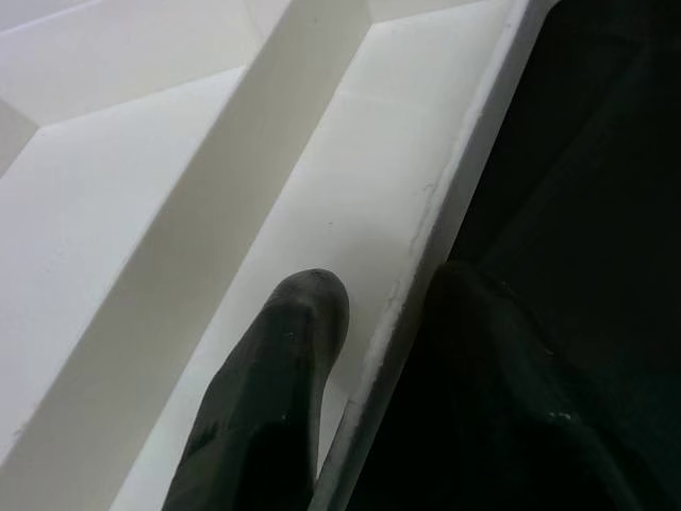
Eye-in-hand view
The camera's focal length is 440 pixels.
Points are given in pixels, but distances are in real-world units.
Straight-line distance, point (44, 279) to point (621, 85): 9.6 inches.
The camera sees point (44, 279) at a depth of 8.0 inches.
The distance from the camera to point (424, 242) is 3.4 inches.
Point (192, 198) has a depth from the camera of 5.0 inches.
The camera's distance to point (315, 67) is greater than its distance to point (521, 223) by 2.0 inches.
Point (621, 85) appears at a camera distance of 4.9 inches.
